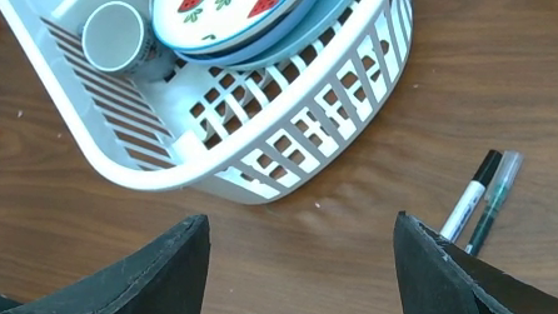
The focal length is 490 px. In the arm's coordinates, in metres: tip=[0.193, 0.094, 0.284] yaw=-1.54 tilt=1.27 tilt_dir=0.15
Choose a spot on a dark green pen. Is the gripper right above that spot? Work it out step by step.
Dark green pen: at (501, 185)
Going straight down, the gripper lands at: (430, 302)
Error right in the image ~ 0.064 m
Error up in the image ~ 0.086 m
Image right, in the arm's axes = (cos(yaw), sin(yaw)) = (cos(-1.54), sin(-1.54)) = (0.031, -1.000)
Image up, in the arm's axes = (-sin(yaw), cos(yaw)) = (1.000, 0.031)
Move = error right * image right + error up * image up = 0.064 * (0.031, -1.000) + 0.086 * (1.000, 0.031) = (0.088, -0.061) m
Goal = tip + move = (0.193, 0.094) + (0.088, -0.061) = (0.281, 0.033) m
Length of the move = sqrt(0.088**2 + (-0.061)**2) = 0.107 m
Lined up (within 0.02 m)? 0.107 >= 0.02, so no
